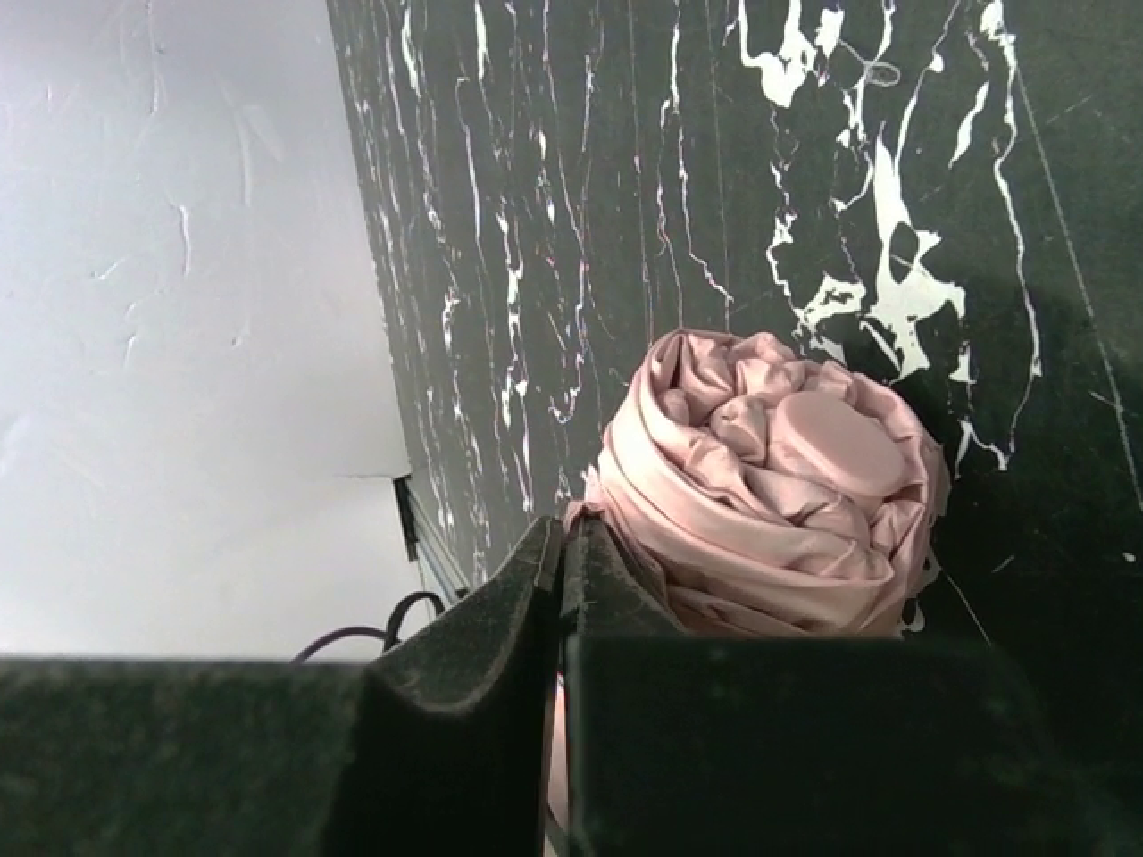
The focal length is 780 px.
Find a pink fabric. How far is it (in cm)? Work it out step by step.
Pixel: (765, 486)
Edges: (608, 428), (922, 567)
Apparent size = √((922 − 608)² + (567 − 428)²) = 343 px
Real size ≈ 5.6 cm
Depth = focal length × real size ÷ apparent size = 780 × 5.6 ÷ 343 = 12.7 cm
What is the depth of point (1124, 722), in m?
0.11
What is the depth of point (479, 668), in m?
0.07
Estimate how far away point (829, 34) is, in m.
0.14
